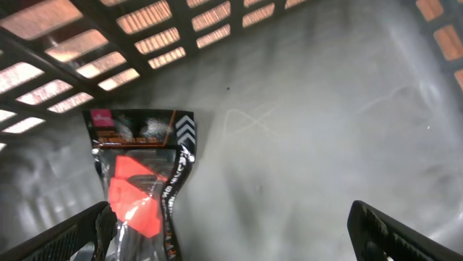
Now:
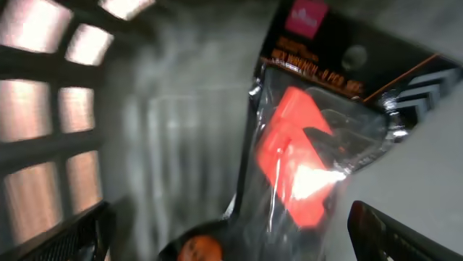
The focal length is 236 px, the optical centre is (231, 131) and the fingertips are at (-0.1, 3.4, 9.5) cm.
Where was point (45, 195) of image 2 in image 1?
out of view
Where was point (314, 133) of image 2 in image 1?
[137, 177]
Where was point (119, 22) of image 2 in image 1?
out of view
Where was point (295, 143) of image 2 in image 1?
[123, 190]
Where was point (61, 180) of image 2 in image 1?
out of view
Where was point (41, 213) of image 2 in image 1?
out of view
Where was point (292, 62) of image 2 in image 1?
[113, 141]
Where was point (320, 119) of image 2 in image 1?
[141, 167]
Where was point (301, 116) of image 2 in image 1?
[126, 171]
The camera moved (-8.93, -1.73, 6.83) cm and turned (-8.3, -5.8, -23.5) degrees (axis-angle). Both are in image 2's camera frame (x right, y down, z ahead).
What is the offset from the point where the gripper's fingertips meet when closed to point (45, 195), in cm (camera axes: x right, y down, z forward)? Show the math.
In image 1: out of view, so can't triangulate
Depth by eye: about 8.4 cm
Right of the camera = (x - centre x) * depth / focal length = (45 - 231) * 8.4 / 236 = -6.6 cm
Down from the camera = (y - centre y) * depth / focal length = (195 - 131) * 8.4 / 236 = 2.3 cm
Offset = (right, down, depth) - fingertips = (-6.6, 2.3, 8.4) - (-0.1, 3.4, 9.5) = (-6.5, -1.1, -1.1) cm
Is that point where the fingertips would close? no
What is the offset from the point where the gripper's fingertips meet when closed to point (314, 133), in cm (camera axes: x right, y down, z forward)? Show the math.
In image 1: (137, 177)
Lens distortion: small
Without the rotation = (137, 177) rotated by (8.3, 5.8, 23.5) degrees = (160, 108)
Disparity in x = 160 - 314 = -154 px
Pixels from centre = 160 - 231 = -71 px
Depth = (focal length * move right - pixels from centre * move ahead) / disparity = (236 * (-8.93) - (-71) * 6.83) / (-154) = (-2107.48 - (-484.93)) / (-154) = -1622.55 / (-154) = 10.5 cm
Right of the camera = (x - centre x) * depth / focal length = (314 - 231) * 10.5 / 236 = 3.7 cm
Down from the camera = (y - centre y) * depth / focal length = (133 - 131) * 10.5 / 236 = 0.1 cm
Offset = (right, down, depth) - fingertips = (3.7, 0.1, 10.5) - (-0.1, 3.4, 9.5) = (3.8, -3.3, 1.0) cm
Is that point where the fingertips would close? no
